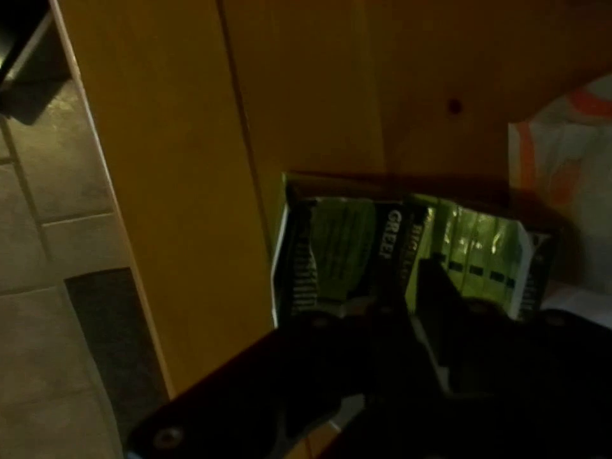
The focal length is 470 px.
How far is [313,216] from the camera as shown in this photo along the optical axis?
0.706 feet

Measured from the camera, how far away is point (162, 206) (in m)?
0.282

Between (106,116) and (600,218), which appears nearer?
(600,218)

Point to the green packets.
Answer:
(487,247)

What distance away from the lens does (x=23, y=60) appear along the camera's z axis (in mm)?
1055

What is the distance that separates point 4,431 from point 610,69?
5.212ft

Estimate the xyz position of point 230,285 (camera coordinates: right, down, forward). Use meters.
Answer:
(-0.048, 0.036, 0.300)

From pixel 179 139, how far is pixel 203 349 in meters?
0.137

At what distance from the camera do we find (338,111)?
0.276 metres

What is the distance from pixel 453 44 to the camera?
0.892 ft

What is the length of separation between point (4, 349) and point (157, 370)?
38.9 cm

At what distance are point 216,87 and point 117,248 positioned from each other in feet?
3.393

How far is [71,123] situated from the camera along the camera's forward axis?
1.107 m

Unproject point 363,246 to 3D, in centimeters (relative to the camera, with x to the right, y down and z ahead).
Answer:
(2.9, 0.8, 23.1)

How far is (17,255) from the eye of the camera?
1183mm

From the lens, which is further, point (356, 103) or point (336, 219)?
point (356, 103)

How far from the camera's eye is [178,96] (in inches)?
10.50

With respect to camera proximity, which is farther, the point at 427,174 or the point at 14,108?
the point at 14,108
